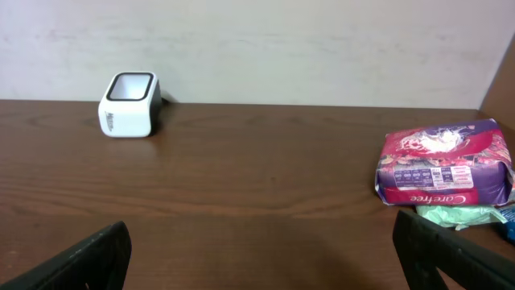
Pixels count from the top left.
Find the left/right offset of the white barcode scanner relative to the tips of the gripper. Report lengths in millimetres. A rough figure will do.
212 mm to the left

If the gripper moves 200 mm in the direction it points, is it still short of the white barcode scanner, or not? (yes/no)
yes

how far from the pale green packet are the gripper tips right now
Report lengths in millimetres. A rough figure will do.
313 mm

